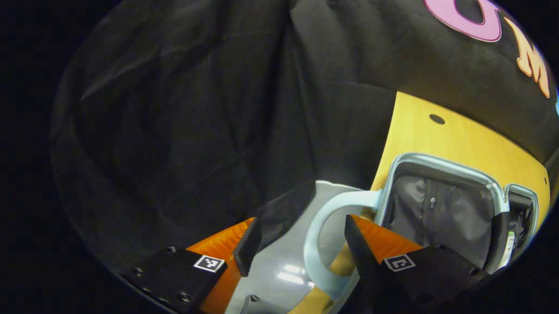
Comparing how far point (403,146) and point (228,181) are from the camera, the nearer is point (403,146).
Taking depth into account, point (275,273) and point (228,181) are 23.4 inches apart.
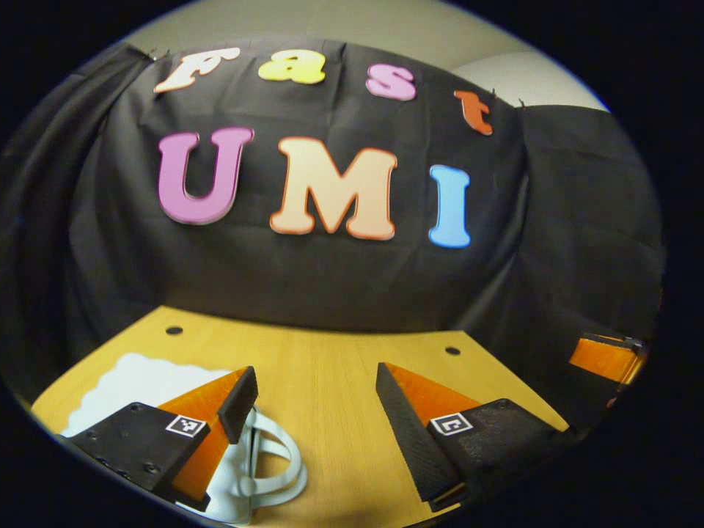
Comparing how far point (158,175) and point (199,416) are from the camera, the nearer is point (199,416).
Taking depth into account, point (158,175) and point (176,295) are 17.3 inches apart.
